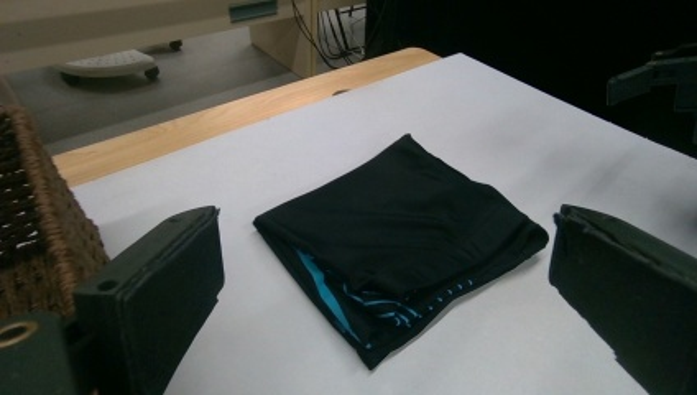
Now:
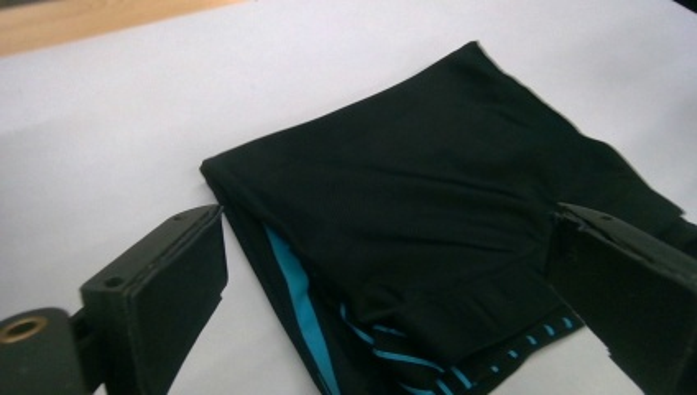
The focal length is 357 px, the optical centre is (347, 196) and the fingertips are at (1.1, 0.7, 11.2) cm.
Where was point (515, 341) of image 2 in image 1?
[439, 291]
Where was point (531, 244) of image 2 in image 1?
[447, 244]
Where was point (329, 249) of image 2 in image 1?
[333, 255]
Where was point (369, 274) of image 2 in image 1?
[356, 265]
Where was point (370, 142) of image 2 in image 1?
[351, 198]
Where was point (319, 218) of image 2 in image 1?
[326, 240]
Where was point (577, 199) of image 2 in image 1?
[472, 217]
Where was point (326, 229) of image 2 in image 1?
[330, 245]
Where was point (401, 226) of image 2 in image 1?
[372, 240]
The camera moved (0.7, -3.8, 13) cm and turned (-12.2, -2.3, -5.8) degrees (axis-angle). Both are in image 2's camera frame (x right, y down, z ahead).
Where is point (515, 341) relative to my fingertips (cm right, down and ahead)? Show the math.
In image 1: (439, 291)
Lens distortion: small
Without the rotation = (439, 291) rotated by (12.2, 2.3, 5.8) degrees = (445, 223)
Disparity in y = 223 − 341 = -118 px
Pixels from centre = 223 − 196 = 27 px
Depth = (focal length × move down − pixels from centre × move ahead) / disparity = (357 × (-3.8) − 27 × 13) / (-118) = (-1356.6 − 351) / (-118) = -1707.6 / (-118) = 14.5 cm
Right of the camera = (x − centre x) × depth / focal length = (515 − 347) × 14.5 / 357 = 6.8 cm
Down from the camera = (y − centre y) × depth / focal length = (341 − 196) × 14.5 / 357 = 5.9 cm
From the fingertips = (right, down, depth) − fingertips = (6.8, 5.9, 14.5) − (1.1, 0.7, 11.2) = (5.7, 5.2, 3.3) cm
Would the fingertips close on that exact spot? no
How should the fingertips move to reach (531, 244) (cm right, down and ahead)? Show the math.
In image 1: (447, 244)
Lens distortion: small
Without the rotation = (447, 244) rotated by (12.2, 2.3, 5.8) degrees = (460, 179)
Disparity in x = 460 − 531 = -71 px
Pixels from centre = 460 − 347 = 113 px
Depth = (focal length × move right − pixels from centre × move ahead) / disparity = (357 × 0.7 − 113 × 13) / (-71) = (249.9 − 1469) / (-71) = -1219.1 / (-71) = 17.2 cm
Right of the camera = (x − centre x) × depth / focal length = (531 − 347) × 17.2 / 357 = 8.9 cm
Down from the camera = (y − centre y) × depth / focal length = (244 − 196) × 17.2 / 357 = 2.3 cm
From the fingertips = (right, down, depth) − fingertips = (8.9, 2.3, 17.2) − (1.1, 0.7, 11.2) = (7.8, 1.6, 6.0) cm
Would the fingertips close on that exact spot? no
